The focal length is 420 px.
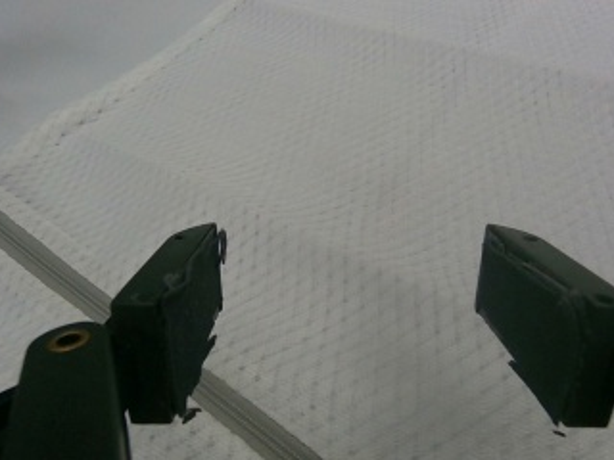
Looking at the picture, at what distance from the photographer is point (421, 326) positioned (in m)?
0.156

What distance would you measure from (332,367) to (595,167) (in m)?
0.151

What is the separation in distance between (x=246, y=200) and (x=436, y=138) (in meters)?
0.102

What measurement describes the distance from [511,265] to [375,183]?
0.121 meters

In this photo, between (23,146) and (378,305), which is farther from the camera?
(23,146)

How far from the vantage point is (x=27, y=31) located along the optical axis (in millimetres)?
336

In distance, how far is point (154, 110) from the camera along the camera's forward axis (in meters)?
0.256

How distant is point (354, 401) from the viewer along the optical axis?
0.143 metres

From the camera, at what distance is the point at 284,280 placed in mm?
174

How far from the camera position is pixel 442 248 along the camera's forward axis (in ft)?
0.576

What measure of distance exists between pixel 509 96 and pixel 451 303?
128 mm

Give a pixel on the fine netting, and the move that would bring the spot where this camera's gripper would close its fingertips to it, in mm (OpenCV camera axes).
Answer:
(405,152), offset (39, -46, 98)

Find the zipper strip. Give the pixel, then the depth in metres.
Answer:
[23,246], 0.204 metres

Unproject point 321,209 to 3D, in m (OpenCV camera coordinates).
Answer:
(0.007, -0.009, 0.195)

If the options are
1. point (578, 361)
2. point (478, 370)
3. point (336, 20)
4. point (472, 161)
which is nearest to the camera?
point (578, 361)

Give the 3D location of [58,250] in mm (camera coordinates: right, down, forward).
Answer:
(-118, 10, 200)

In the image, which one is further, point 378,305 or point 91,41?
point 91,41

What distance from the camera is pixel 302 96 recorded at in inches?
9.74

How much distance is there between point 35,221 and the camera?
0.213 metres
